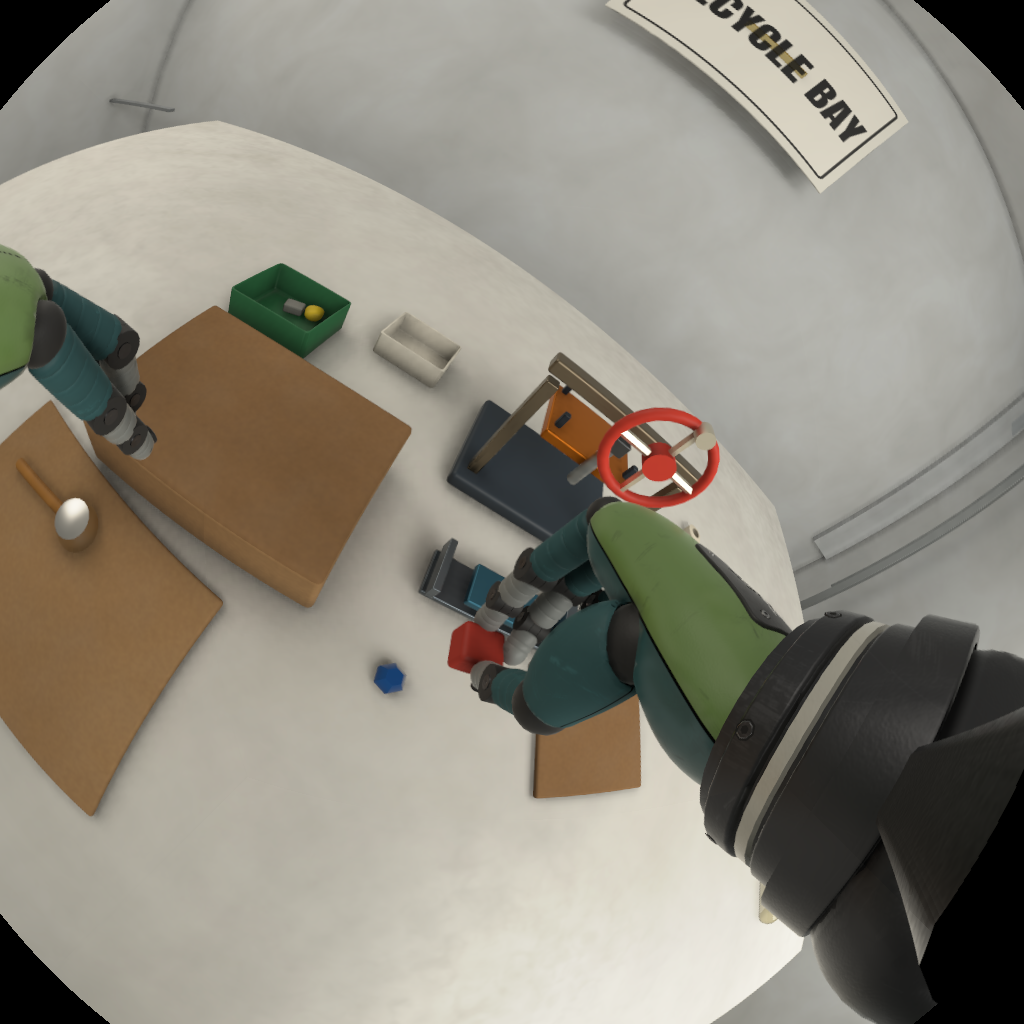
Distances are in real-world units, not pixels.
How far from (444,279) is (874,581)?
2.37 metres

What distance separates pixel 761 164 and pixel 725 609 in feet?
4.72

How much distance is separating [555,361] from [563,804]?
428 millimetres

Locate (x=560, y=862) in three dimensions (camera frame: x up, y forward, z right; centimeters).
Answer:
(-35.3, 28.2, 4.9)

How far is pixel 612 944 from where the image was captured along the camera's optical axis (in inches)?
9.42

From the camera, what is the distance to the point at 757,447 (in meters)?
1.47

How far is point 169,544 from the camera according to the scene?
0.23 m

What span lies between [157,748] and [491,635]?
0.27 meters

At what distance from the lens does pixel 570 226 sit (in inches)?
40.43

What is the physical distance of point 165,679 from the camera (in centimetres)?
18.5

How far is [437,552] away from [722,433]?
149.9cm

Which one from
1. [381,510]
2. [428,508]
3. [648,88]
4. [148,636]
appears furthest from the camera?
[648,88]

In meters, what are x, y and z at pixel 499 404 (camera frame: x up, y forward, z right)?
(0.160, 0.570, -0.019)

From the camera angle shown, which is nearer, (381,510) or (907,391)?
(381,510)

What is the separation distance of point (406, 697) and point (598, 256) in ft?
4.36

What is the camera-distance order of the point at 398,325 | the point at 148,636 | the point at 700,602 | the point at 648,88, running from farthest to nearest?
the point at 648,88, the point at 398,325, the point at 148,636, the point at 700,602

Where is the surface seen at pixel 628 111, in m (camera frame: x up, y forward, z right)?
(1.185, 0.686, 0.345)

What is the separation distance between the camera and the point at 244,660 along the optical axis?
23.7cm

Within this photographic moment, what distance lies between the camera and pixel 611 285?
1152mm

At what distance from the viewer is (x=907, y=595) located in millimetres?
1228

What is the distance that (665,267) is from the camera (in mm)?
1055

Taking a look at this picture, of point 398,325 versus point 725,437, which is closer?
point 398,325

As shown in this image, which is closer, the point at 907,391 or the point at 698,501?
the point at 698,501
